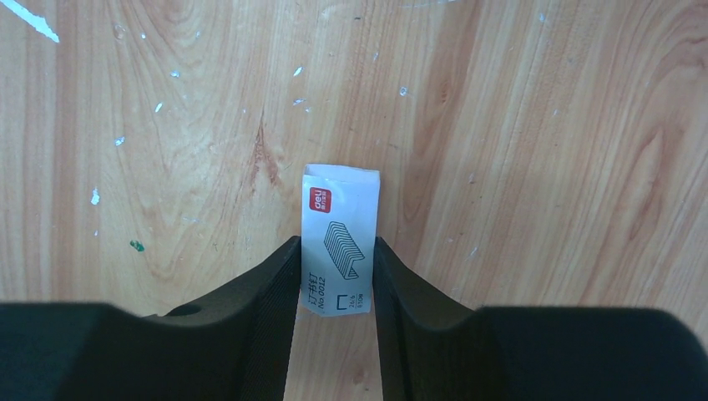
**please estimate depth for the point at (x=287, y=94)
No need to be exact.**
14cm

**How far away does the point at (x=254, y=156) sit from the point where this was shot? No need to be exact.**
14cm

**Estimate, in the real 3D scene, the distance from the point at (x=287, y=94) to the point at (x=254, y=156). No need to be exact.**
3cm

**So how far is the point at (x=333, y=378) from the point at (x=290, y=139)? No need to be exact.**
12cm

